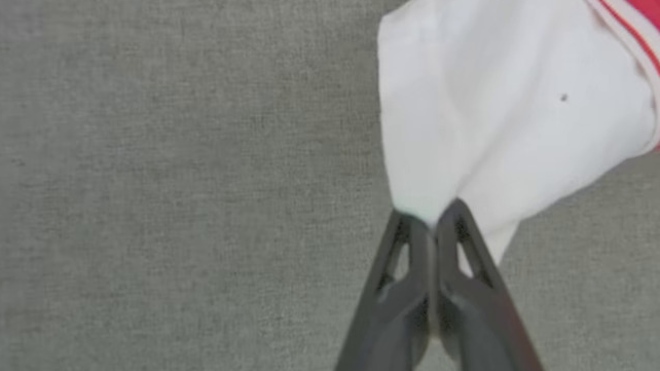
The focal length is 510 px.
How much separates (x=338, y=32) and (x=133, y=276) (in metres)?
0.110

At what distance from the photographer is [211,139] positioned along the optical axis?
0.187 metres

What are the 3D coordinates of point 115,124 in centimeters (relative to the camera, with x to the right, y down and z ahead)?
(-7.2, -2.1, 18.9)

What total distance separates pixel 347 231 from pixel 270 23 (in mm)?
80

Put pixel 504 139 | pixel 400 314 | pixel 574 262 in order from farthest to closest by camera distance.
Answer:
1. pixel 574 262
2. pixel 504 139
3. pixel 400 314

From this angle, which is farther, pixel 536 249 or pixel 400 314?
pixel 536 249

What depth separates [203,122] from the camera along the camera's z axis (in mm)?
187

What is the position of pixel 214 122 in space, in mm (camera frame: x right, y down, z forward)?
(-39, -22, 187)

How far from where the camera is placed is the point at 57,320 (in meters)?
0.192

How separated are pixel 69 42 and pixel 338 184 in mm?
105

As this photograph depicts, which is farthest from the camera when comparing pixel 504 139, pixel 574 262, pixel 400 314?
pixel 574 262

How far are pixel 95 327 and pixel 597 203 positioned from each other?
0.601ft

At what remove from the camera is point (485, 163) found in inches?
4.71

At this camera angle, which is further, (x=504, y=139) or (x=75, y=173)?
(x=75, y=173)

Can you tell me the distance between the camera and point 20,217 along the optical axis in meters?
0.191

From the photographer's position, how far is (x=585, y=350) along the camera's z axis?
18.7 cm

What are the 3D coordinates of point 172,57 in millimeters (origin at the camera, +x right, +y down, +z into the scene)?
(-54, -46, 188)

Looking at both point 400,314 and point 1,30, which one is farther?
point 1,30

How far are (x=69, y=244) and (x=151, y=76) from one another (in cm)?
6.2

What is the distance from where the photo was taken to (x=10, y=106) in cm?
19.1

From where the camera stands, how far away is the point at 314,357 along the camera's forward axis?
0.190 m

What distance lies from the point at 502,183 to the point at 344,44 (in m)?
0.090

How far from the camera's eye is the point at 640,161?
0.178 meters
